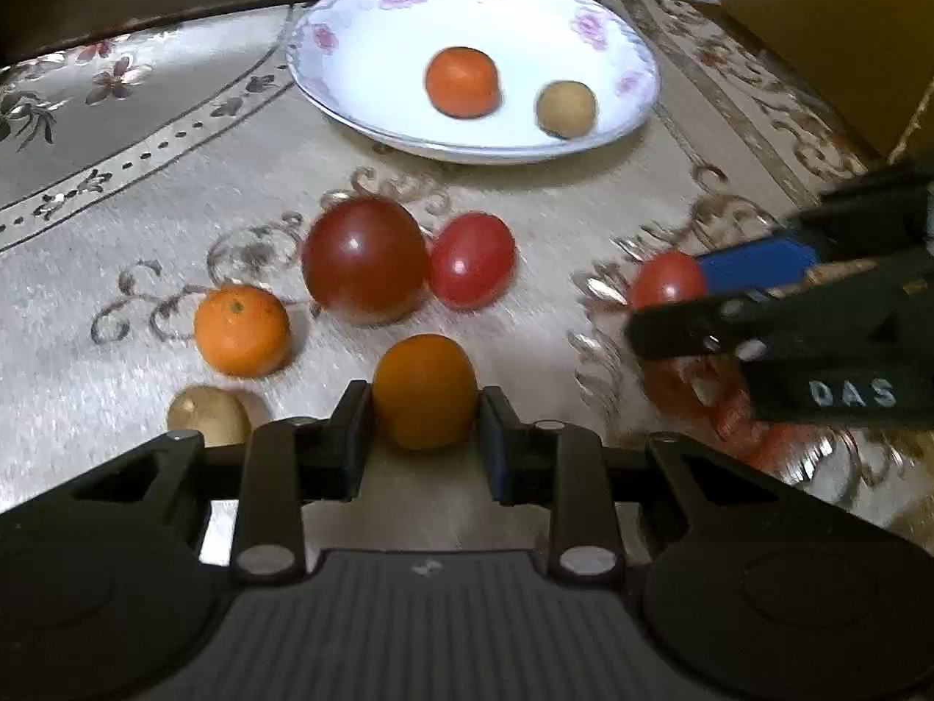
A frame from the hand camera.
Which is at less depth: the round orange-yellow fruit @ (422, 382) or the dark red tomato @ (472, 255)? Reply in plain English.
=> Between the round orange-yellow fruit @ (422, 382) and the dark red tomato @ (472, 255), the one that comes first in depth is the round orange-yellow fruit.
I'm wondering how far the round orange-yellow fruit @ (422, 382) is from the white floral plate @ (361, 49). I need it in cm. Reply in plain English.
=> The estimated distance from the round orange-yellow fruit @ (422, 382) to the white floral plate @ (361, 49) is 20.6cm.
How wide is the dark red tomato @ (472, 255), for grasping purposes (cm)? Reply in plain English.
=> The width across the dark red tomato @ (472, 255) works out to 2.9cm.
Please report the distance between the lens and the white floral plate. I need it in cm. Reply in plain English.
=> From the lens, the white floral plate is about 27.8cm away.
